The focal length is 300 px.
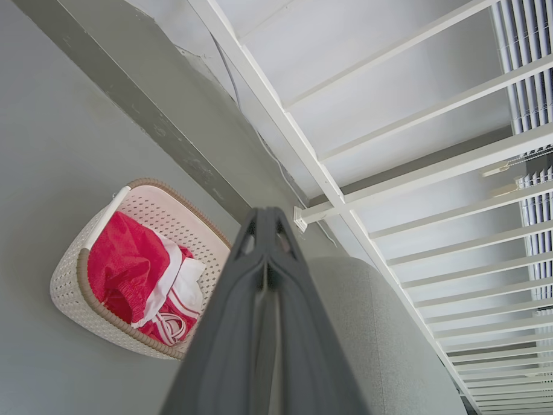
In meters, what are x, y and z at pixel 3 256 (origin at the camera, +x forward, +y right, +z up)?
(0.360, -0.367, -0.067)

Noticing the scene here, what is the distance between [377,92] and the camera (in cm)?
93.7

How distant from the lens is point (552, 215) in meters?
0.985

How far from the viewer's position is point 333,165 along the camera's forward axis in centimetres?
114.1

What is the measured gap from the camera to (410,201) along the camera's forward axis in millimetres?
1143

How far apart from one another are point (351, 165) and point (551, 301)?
986mm

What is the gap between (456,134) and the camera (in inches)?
40.05

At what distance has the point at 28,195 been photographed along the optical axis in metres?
0.407

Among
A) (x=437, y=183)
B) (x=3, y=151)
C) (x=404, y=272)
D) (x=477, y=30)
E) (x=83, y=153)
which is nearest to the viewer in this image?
(x=3, y=151)

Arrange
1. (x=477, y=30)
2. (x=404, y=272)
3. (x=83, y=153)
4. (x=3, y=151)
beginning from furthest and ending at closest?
(x=404, y=272)
(x=477, y=30)
(x=83, y=153)
(x=3, y=151)

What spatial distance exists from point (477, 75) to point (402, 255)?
704 millimetres

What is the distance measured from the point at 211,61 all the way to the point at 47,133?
54.2 cm

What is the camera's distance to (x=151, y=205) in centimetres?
49.5

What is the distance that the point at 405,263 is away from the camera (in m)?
1.185

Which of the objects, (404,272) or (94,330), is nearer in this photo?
(94,330)

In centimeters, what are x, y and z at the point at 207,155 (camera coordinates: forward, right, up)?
(70.7, -16.7, 12.8)

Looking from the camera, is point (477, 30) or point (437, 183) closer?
point (477, 30)

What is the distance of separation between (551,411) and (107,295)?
101.38 inches

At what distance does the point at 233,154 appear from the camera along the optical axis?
81.4 cm

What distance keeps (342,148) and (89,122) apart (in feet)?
2.019

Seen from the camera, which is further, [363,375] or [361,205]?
[361,205]

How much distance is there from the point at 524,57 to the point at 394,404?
75.1 cm

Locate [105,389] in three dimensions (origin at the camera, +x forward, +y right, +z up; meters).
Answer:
(0.419, -0.256, -0.274)
